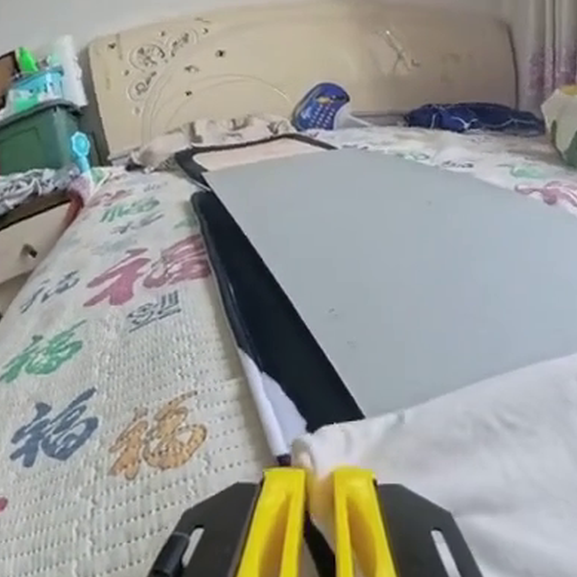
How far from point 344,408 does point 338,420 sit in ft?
0.037

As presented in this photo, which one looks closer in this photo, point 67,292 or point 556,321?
point 556,321

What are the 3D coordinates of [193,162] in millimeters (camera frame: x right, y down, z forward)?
(-328, -460, 1495)

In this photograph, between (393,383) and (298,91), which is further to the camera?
(298,91)

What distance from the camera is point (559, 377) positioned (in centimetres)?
21.4

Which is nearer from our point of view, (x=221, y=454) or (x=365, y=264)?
(x=221, y=454)

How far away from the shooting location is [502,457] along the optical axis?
0.175 m

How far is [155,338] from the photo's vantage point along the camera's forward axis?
0.392 m

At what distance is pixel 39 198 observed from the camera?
156.4cm

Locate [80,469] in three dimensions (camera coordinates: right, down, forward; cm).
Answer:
(-15.2, 11.6, 25.6)

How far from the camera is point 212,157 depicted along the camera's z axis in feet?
4.977

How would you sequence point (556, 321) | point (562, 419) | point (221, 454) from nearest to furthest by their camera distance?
point (562, 419), point (221, 454), point (556, 321)

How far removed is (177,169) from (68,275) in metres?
0.945

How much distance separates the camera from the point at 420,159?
114.3 centimetres

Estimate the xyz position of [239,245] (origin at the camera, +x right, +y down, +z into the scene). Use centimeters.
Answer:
(-6.4, -5.8, 56.5)

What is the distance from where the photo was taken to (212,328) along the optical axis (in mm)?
385

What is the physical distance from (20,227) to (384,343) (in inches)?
63.86

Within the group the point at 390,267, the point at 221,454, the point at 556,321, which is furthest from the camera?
the point at 390,267

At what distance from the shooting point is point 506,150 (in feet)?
4.451

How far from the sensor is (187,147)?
65.37 inches

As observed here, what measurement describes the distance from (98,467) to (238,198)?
0.659 metres

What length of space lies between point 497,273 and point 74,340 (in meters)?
0.464

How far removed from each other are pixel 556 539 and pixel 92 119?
2.282 metres
